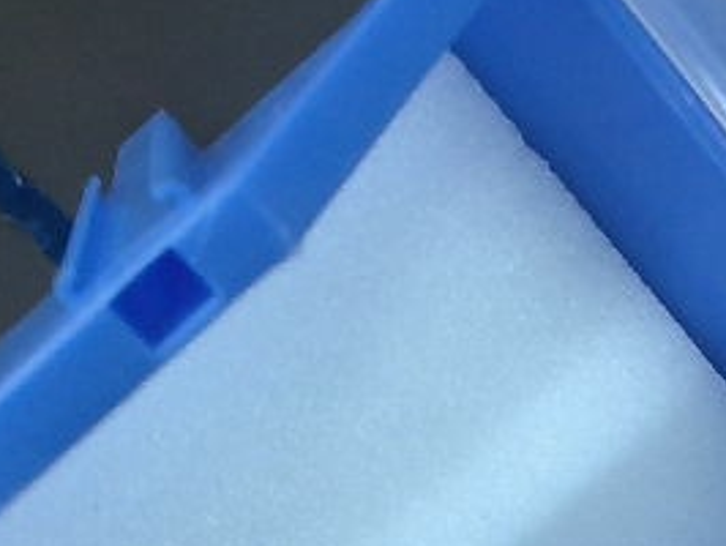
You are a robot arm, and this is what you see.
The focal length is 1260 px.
Query: Need the closer of the blue bin at (323, 173) and pixel (588, 137) to the camera. Reply in plain English.
Result: The nearer to the camera, of the blue bin at (323, 173) and pixel (588, 137), is the blue bin at (323, 173).
Query: Need the closer of pixel (121, 356) and pixel (203, 367) to the camera. Reply in plain English.
Result: The nearer to the camera, of pixel (121, 356) and pixel (203, 367), is pixel (121, 356).
Query: Need the closer of pixel (716, 135) and pixel (511, 416) to the camera. Reply in plain English.
Result: The nearer to the camera, of pixel (716, 135) and pixel (511, 416), is pixel (716, 135).
Query: I need the actual distance from pixel (588, 137) to pixel (50, 34), not the on-screen one. No need to be exact. Reply in plain English.
Result: The straight-line distance between pixel (588, 137) and pixel (50, 34) is 116 mm.
Query: Estimate the distance from the camera to pixel (405, 419). No need to be exact. Reply in plain English.
Result: Measured from the camera, pixel (405, 419) is 287 mm away.
Query: If you stretched a string from pixel (405, 419) straight to the blue bin at (323, 173), how long would it be? No need to be exact. Reply in plain English.
Result: The blue bin at (323, 173) lies at a distance from pixel (405, 419) of about 134 mm.
Query: Camera-to-pixel (50, 34) range? No need to be exact. Reply in plain English.
Result: Pixel (50, 34) lies at roughly 271 mm from the camera.
